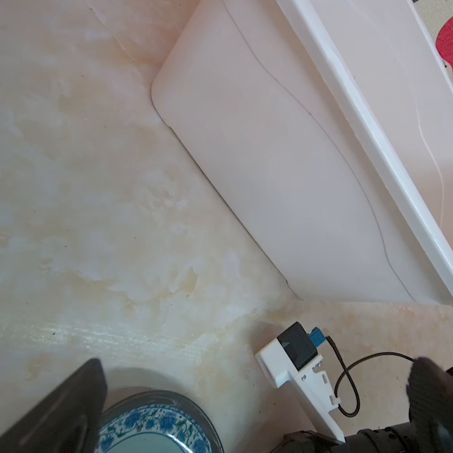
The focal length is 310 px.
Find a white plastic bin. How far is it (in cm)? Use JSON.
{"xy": [307, 101], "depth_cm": 20.0}
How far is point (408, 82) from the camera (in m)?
0.364
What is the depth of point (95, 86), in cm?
26.3
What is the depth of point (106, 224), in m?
0.239
